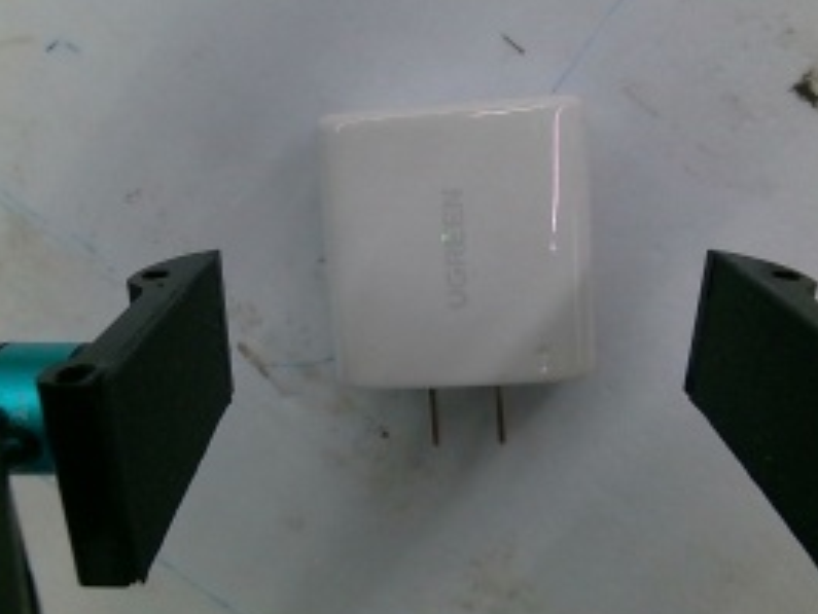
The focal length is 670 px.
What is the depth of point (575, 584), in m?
0.151
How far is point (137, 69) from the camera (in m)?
0.141
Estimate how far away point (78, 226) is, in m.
0.148
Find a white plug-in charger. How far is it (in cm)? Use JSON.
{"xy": [458, 232], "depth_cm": 11.9}
